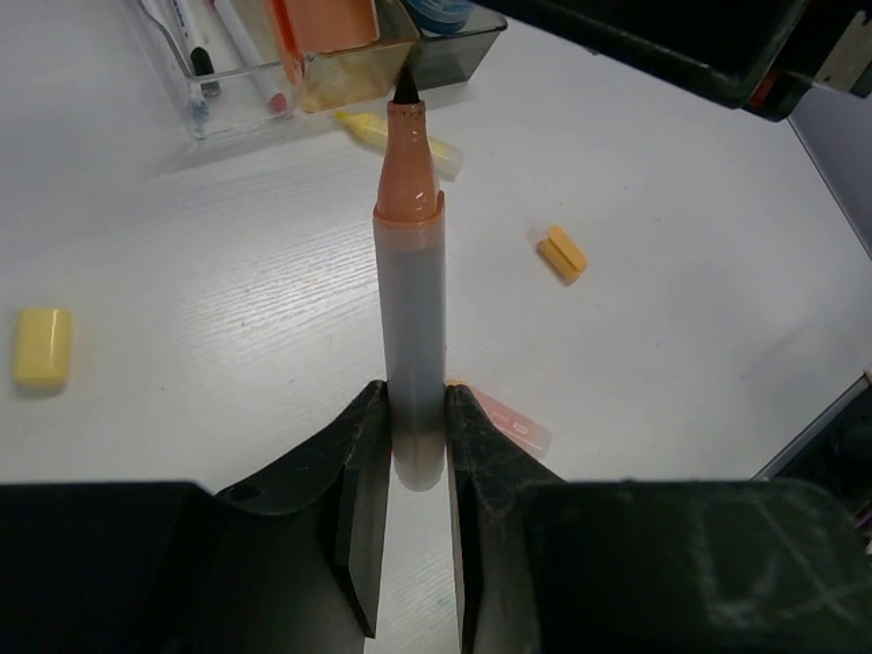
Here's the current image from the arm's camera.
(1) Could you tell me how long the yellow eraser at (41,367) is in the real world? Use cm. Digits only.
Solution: 4.3
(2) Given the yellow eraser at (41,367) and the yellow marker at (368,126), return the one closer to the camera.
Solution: yellow eraser
